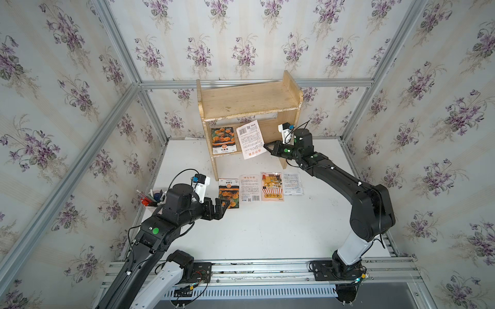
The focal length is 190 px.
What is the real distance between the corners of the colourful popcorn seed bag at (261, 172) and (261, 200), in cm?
16.0
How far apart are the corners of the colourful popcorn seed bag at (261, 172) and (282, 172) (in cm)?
12.2
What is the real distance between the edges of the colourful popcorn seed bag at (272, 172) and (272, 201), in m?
0.16
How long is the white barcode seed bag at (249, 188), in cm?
15.6
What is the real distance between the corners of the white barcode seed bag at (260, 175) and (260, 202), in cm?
15.2
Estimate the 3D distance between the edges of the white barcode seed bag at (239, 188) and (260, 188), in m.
0.11
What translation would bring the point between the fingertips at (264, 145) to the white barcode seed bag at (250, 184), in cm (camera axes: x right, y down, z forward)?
-6.2, 20.1, 15.7
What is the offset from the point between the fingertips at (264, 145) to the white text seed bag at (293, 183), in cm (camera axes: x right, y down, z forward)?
16.8, 19.7, 15.8
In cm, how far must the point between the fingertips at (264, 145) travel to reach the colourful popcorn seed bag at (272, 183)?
25.8
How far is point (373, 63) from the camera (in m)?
0.92
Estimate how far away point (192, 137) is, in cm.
126.1
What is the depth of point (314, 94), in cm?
104.7
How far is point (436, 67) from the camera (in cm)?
69.7
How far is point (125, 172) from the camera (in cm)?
89.0
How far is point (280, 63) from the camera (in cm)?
92.0
